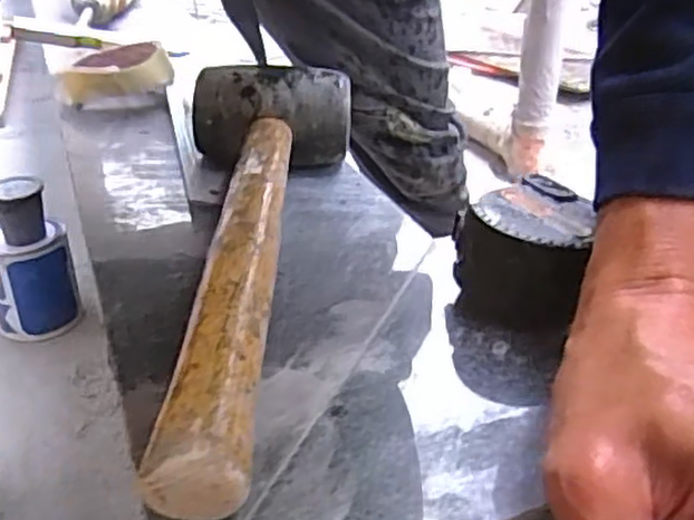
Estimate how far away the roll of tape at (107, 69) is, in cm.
62.4
